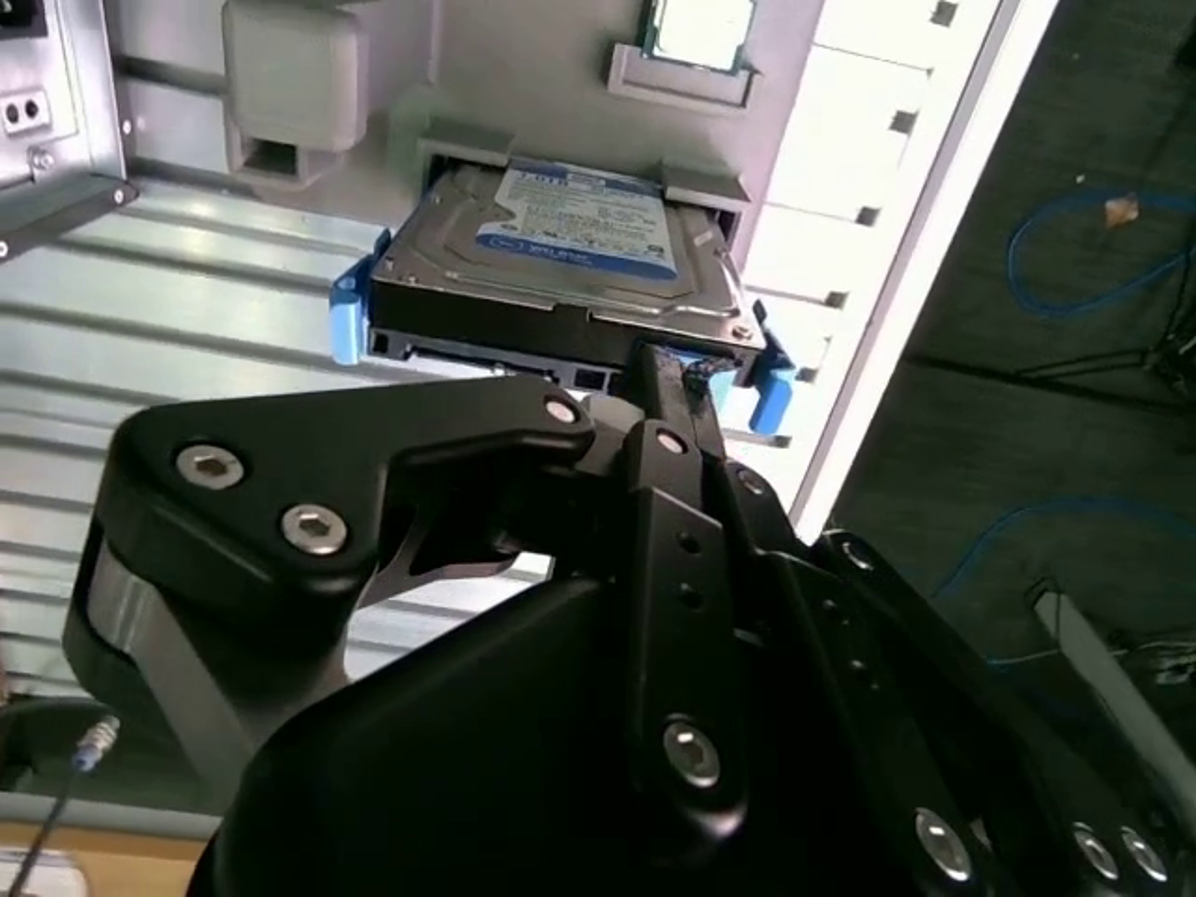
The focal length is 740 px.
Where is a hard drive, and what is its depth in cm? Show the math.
Pixel: (533, 266)
Edges: (392, 246), (748, 304)
Span in pixels = √((748 - 392)² + (304 - 246)²) = 361 px
Actual span ≈ 9.8 cm
Distance from the camera = focal length · actual span / span in pixels = 740 · 9.8 / 361 = 20.1 cm
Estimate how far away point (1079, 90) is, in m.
1.036
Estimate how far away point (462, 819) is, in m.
0.059
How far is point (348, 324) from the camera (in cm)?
17.5
